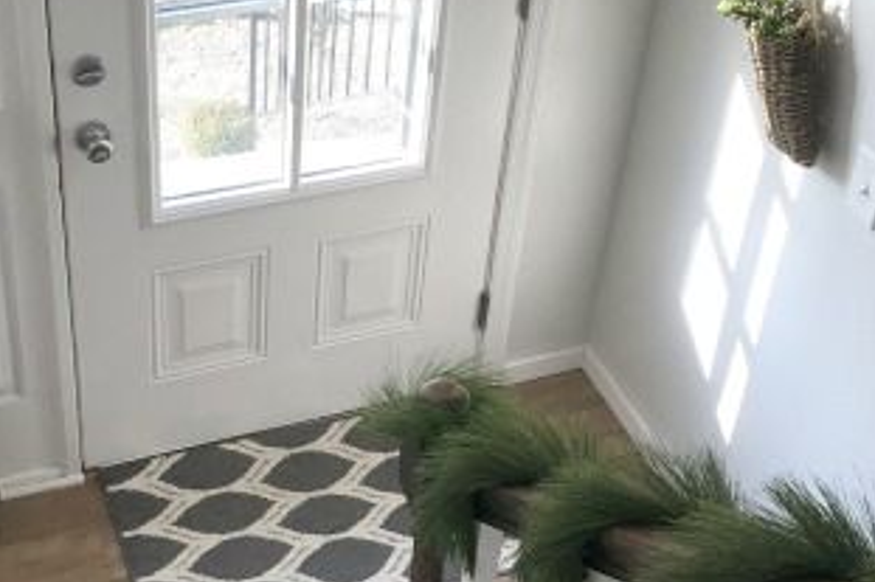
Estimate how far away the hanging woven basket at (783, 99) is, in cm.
273.2
